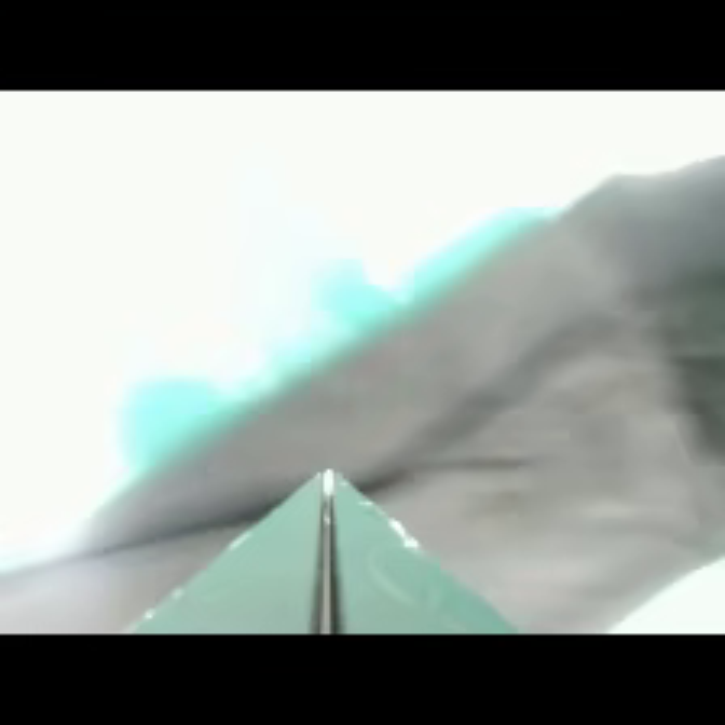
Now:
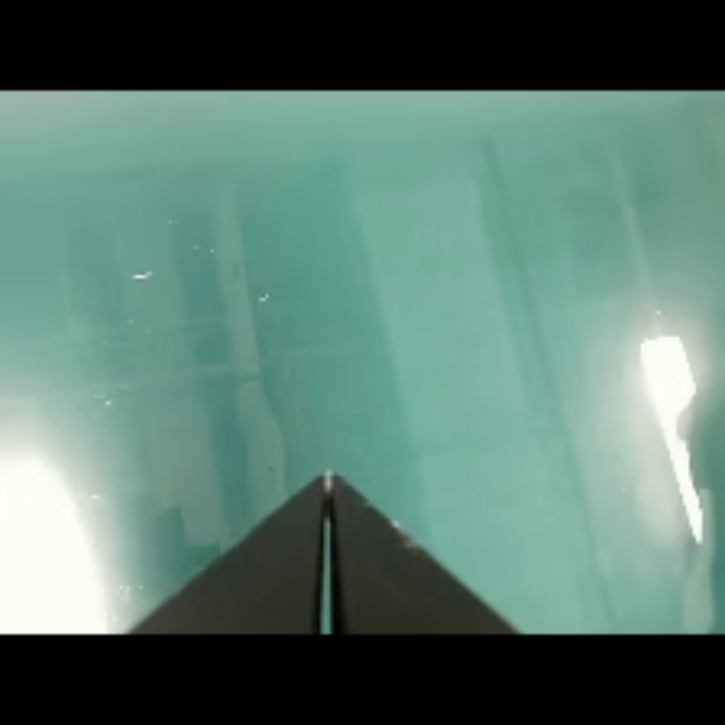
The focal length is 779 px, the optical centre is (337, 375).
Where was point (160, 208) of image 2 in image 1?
out of view
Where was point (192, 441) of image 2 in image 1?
out of view
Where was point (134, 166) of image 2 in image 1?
out of view
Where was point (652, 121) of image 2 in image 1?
out of view
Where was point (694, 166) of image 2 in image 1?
out of view
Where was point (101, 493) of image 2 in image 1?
out of view
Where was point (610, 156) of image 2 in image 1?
out of view
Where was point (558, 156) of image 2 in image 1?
out of view
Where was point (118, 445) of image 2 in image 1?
out of view
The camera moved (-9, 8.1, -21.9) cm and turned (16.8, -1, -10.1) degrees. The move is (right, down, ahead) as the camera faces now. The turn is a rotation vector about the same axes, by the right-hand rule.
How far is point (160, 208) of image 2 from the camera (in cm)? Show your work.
In image 1: out of view, so can't triangulate
Estimated depth ≈ 47.5 cm
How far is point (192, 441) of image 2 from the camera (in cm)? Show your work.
In image 1: out of view, so can't triangulate
Estimated depth ≈ 44.8 cm
